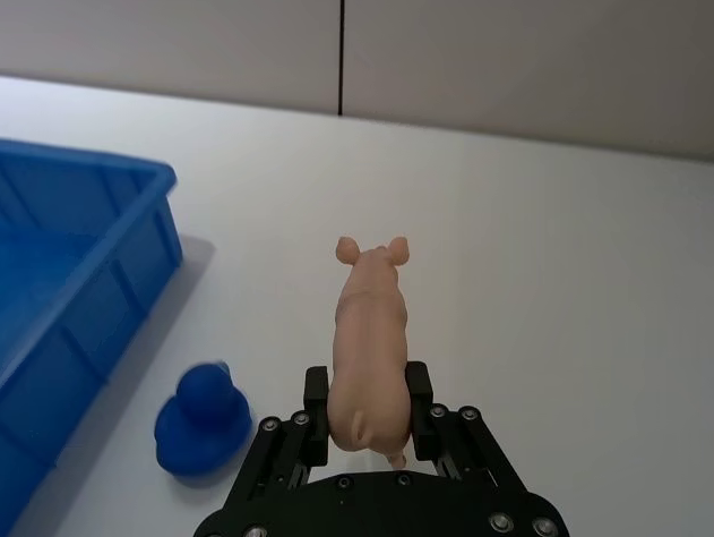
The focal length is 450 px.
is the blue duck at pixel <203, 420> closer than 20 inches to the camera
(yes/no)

Yes

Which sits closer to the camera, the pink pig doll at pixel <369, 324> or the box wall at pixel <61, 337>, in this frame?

The pink pig doll is nearer the lens.

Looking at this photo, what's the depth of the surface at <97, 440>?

Around 22.7 centimeters.

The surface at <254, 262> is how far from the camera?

The camera is 32.3 centimeters from the surface at <254, 262>.

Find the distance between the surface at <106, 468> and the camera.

21.8 centimeters from the camera.

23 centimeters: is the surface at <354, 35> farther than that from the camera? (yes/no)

Yes

